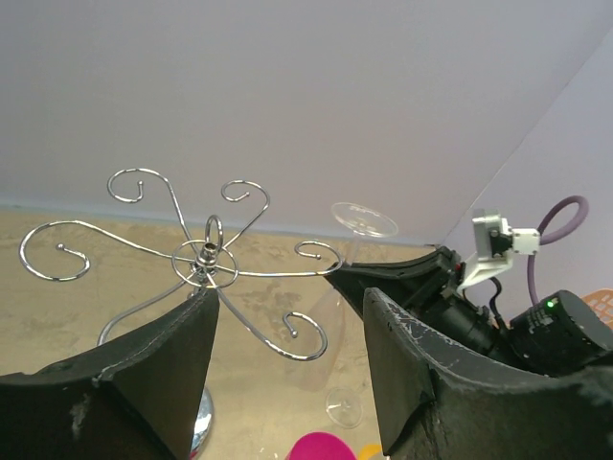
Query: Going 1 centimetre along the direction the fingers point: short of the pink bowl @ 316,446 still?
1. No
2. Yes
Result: 2.
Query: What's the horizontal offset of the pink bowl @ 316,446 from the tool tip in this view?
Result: 0.014 metres right
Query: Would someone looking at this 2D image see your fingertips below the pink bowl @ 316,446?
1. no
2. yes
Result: 1.
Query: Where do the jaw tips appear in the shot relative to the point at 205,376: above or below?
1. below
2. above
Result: 2.
